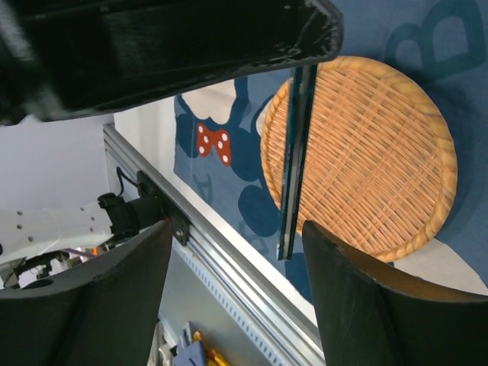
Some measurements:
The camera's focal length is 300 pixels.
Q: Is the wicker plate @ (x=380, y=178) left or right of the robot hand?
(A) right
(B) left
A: A
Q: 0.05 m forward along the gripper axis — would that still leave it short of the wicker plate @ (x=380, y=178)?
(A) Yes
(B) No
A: A
